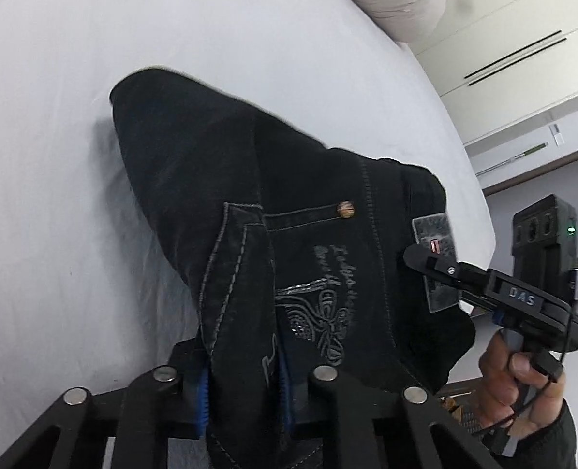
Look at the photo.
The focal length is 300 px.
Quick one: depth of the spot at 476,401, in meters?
0.199 meters

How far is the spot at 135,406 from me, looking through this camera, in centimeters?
5.9 centimeters

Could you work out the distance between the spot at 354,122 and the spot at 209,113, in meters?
0.221 meters

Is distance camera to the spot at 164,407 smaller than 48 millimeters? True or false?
False

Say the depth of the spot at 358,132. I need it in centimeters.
29.6 centimeters

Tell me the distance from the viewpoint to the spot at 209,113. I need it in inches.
4.5 inches

